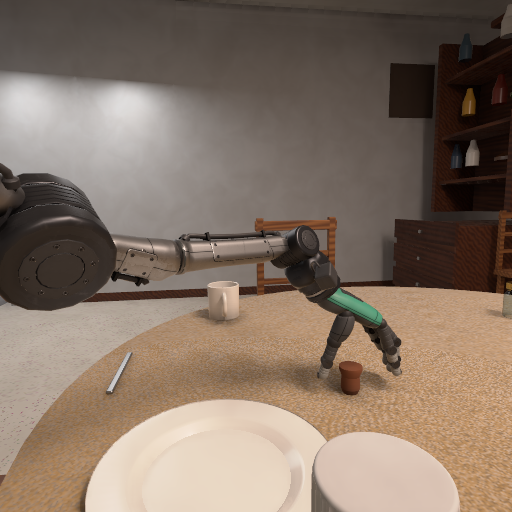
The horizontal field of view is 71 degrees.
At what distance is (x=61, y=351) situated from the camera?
8.679 ft

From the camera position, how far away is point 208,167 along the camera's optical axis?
402.2 cm

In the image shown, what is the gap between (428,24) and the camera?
414.7 cm

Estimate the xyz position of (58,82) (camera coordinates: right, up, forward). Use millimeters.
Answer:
(-2035, 1787, 3706)

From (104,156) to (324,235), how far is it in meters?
2.619

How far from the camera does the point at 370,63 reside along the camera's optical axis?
411.5cm

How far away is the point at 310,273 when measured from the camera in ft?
1.694

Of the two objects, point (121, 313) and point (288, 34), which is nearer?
point (121, 313)

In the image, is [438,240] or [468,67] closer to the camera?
[438,240]

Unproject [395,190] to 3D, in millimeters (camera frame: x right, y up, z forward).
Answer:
(1689, 793, 4356)

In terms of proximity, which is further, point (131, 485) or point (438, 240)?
point (438, 240)

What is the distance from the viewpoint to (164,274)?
1.293ft

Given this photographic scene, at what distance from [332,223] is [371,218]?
2.701 meters

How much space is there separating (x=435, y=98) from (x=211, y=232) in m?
3.093

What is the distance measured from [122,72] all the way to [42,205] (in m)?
4.164

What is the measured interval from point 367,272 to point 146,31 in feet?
11.975

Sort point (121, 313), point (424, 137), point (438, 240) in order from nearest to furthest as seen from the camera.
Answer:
point (438, 240), point (121, 313), point (424, 137)

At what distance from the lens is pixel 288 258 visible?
528 mm

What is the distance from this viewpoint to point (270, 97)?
401.4 cm

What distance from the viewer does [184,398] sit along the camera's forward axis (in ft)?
1.824

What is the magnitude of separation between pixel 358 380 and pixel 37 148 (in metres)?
4.239

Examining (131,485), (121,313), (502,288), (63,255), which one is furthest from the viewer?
(121,313)

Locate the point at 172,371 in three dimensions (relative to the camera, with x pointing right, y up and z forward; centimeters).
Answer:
(-15.1, -20.8, 64.9)
